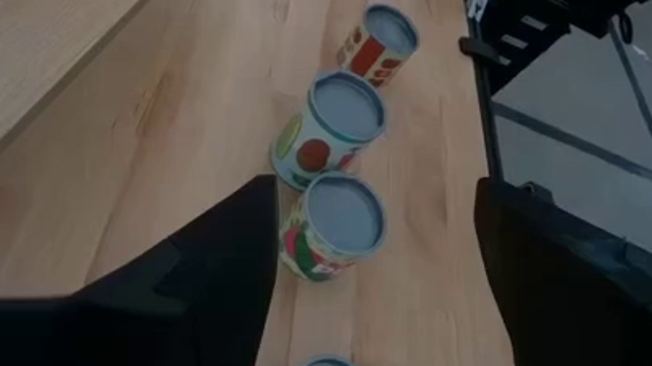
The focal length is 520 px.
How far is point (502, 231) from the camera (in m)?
0.093
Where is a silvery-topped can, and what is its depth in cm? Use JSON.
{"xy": [341, 118], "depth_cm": 38.6}
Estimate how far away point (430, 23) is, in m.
0.656
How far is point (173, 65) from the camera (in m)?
0.441
